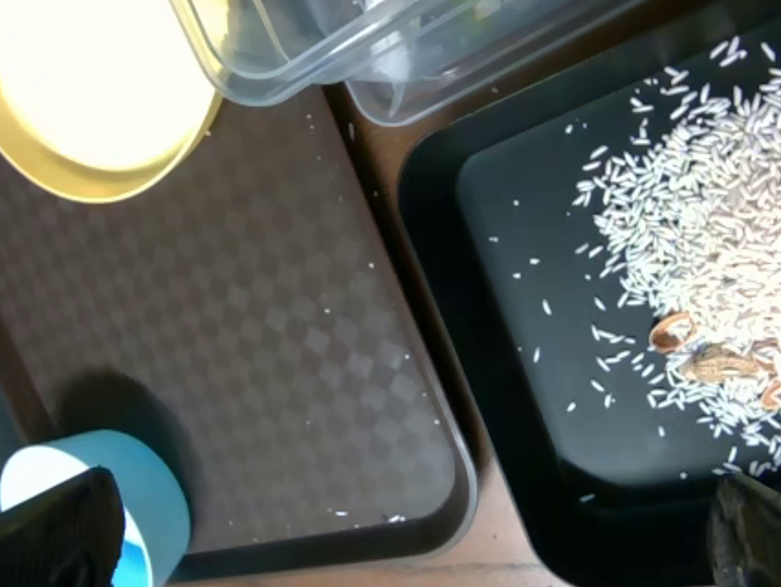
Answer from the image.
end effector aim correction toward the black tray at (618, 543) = 88mm to the right and 122mm down
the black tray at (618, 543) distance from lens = 248mm
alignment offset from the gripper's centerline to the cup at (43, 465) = 206mm to the left and 148mm down
